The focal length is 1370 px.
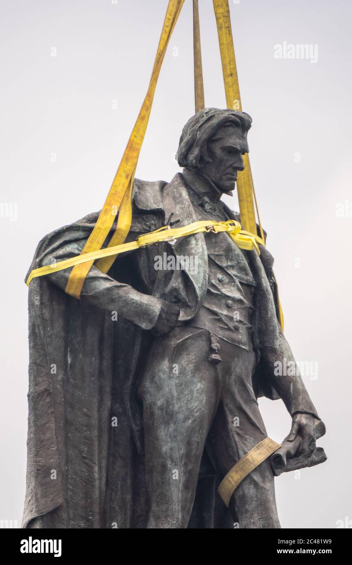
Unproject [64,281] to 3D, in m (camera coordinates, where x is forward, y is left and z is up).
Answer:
(12.09, 0.99, 0.01)

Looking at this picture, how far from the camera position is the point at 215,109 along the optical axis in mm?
12703

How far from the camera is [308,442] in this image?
1216 centimetres

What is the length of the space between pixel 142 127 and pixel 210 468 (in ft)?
10.6

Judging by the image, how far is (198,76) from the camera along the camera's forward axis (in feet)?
46.5

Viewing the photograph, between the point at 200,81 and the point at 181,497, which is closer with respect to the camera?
the point at 181,497

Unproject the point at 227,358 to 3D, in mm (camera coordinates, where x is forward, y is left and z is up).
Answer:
(12086, -451, -673)

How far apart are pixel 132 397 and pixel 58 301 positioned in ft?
3.61

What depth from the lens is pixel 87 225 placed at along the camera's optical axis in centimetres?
1241

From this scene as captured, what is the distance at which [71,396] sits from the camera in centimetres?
1231

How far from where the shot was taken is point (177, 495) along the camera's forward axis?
38.8ft

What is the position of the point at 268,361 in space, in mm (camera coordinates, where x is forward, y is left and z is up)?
(12664, -856, -732)

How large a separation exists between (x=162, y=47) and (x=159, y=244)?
2004 millimetres

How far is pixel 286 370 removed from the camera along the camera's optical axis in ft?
41.4

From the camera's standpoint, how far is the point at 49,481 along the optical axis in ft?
39.2

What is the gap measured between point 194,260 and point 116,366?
1253 mm

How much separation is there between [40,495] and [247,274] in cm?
276

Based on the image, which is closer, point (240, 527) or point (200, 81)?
point (240, 527)

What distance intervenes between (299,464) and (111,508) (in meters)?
1.75

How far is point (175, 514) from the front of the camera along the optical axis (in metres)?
11.8
